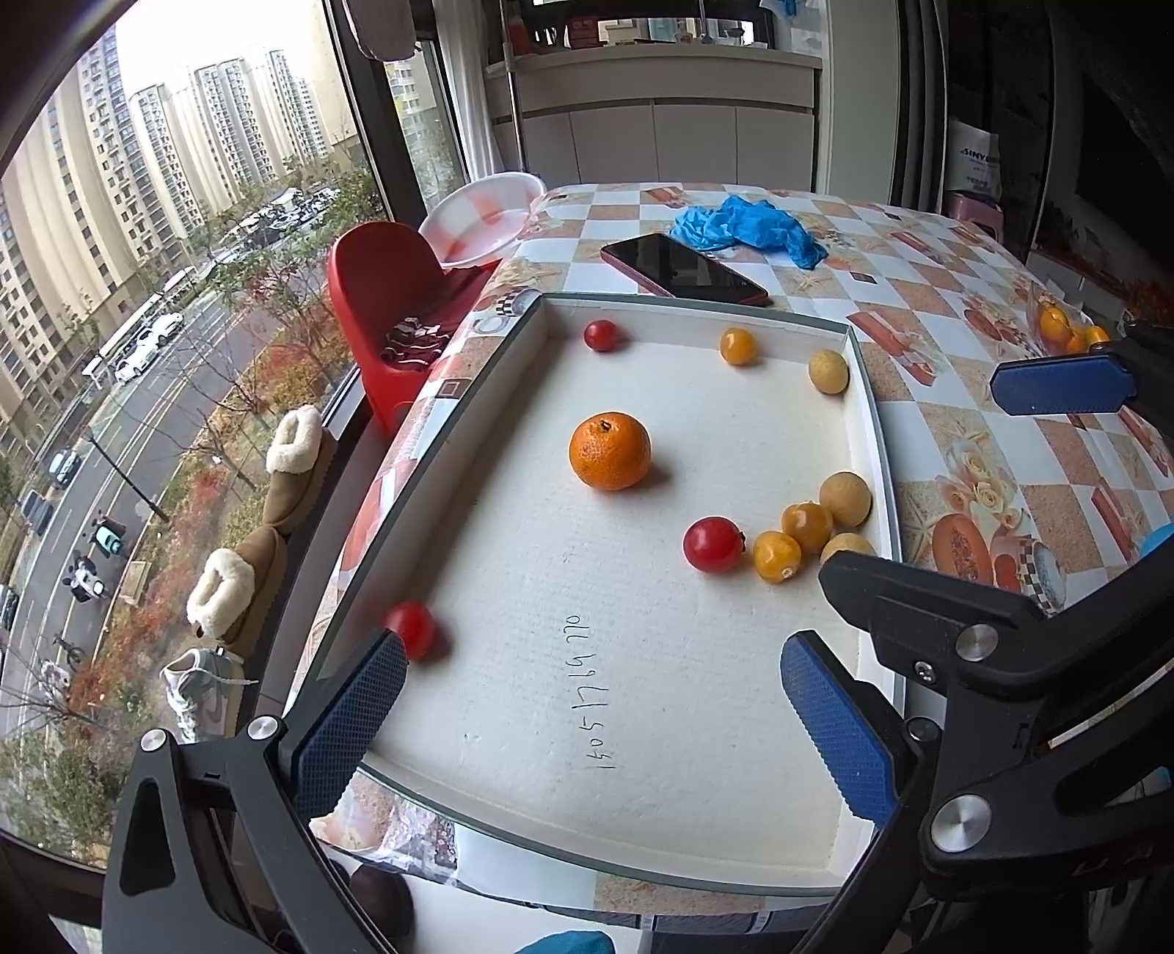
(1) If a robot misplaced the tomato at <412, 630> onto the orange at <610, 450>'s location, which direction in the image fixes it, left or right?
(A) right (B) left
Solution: B
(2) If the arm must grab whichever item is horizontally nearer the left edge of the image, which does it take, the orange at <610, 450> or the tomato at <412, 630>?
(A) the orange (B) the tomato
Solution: B
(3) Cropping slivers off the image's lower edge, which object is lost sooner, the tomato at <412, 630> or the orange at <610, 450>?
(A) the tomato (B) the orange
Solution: A
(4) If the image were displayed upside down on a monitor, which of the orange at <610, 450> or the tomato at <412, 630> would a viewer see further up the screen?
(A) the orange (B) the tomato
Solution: B
